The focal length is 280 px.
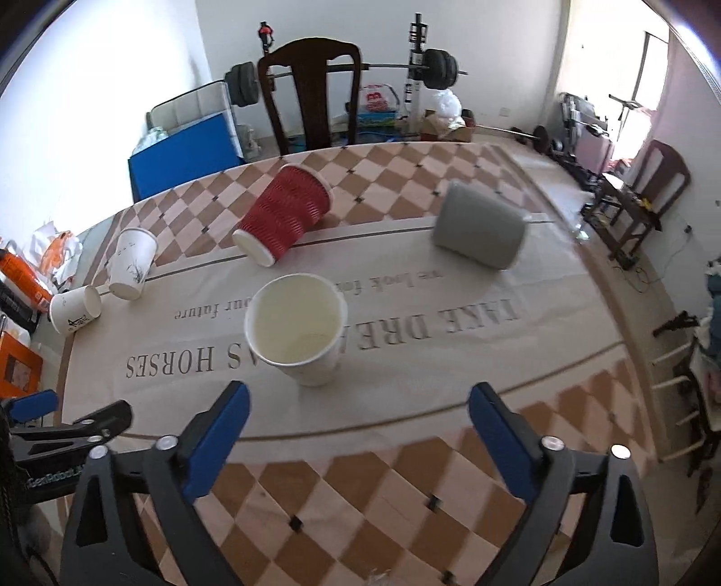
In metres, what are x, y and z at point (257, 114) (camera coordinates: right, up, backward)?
(-0.817, 1.546, -1.748)

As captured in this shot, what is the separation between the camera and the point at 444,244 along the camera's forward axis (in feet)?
1.041

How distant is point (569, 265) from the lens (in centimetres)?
32.6

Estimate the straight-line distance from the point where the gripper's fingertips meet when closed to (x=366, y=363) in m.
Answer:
0.139

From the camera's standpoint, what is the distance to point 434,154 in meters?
0.472

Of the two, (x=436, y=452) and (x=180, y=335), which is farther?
(x=180, y=335)

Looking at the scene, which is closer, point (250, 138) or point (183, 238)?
point (183, 238)

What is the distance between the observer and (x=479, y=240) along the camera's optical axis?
0.286m

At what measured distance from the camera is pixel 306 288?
21.4cm

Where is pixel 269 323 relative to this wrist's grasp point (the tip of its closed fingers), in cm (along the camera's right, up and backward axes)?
(-7.2, 2.2, -8.4)

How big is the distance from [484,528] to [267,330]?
0.874 feet

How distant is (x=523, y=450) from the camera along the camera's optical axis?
0.221 feet

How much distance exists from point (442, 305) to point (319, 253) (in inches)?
6.38

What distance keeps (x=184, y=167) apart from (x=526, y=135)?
2859 millimetres

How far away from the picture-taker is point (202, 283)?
1.066 ft

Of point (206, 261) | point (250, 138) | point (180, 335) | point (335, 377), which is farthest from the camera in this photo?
point (250, 138)

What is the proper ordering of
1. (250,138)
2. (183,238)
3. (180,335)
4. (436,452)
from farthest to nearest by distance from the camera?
(250,138), (183,238), (180,335), (436,452)

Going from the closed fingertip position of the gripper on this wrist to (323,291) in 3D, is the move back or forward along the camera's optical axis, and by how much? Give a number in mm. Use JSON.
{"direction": "forward", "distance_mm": 82}

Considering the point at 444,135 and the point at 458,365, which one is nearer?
the point at 458,365

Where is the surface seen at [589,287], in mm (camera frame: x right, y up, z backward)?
(343, 27, -305)

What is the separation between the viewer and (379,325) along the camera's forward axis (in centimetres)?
28.8

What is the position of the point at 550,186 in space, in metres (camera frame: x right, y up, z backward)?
(1.558, 0.963, -1.696)

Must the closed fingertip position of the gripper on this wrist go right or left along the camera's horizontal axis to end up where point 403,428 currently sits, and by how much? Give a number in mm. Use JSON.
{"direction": "right", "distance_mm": 40}

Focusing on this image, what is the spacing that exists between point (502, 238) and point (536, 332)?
11.6 cm

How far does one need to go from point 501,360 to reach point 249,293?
0.293 m

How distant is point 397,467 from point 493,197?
30.0 centimetres

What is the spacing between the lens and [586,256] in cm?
33.7
